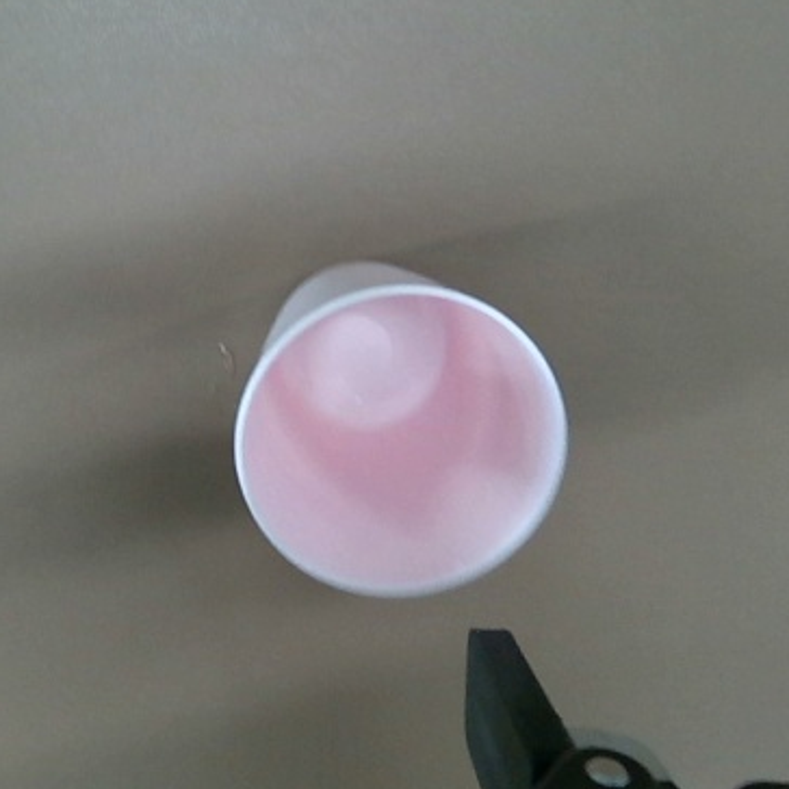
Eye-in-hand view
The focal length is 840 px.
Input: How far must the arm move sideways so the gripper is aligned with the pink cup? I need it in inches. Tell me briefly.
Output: Something like 2.0 inches to the right.
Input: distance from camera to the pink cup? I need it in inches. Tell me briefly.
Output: That's 10.5 inches.
